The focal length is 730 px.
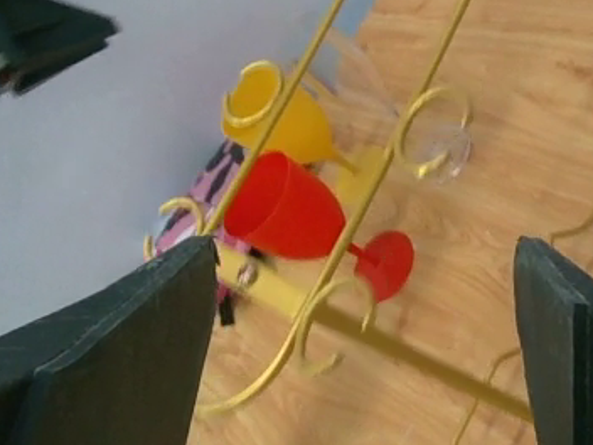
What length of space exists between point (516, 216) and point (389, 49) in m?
0.322

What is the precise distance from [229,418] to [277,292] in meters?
0.547

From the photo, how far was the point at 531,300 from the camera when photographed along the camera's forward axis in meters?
0.126

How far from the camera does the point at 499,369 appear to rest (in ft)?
1.870

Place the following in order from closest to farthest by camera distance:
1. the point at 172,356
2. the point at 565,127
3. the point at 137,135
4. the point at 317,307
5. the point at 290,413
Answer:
1. the point at 172,356
2. the point at 317,307
3. the point at 565,127
4. the point at 290,413
5. the point at 137,135

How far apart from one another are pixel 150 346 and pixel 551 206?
1.763 ft

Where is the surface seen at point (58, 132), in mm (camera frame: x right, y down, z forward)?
(-261, -102, 839)

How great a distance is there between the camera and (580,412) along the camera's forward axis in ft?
0.312

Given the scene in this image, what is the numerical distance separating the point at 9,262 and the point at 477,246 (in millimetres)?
527

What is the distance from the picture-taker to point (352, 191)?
80.0cm

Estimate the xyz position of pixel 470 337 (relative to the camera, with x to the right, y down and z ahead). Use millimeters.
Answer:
(147, 96, 602)

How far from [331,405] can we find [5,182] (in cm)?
43.0

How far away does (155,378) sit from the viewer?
0.116 metres

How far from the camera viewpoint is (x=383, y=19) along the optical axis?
2.936 feet

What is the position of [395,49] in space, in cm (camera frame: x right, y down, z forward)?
(11.9, -20.7, 84.7)

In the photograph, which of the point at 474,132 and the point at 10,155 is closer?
the point at 474,132

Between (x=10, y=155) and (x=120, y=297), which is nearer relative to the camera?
(x=120, y=297)

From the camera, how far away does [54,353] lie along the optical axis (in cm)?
9.1

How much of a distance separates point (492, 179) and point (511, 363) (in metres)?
0.176

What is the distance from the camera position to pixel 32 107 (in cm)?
81.7

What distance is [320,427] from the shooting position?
27.02 inches

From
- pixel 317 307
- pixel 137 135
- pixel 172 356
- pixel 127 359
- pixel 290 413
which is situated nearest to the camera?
pixel 127 359

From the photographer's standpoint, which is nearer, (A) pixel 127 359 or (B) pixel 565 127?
(A) pixel 127 359
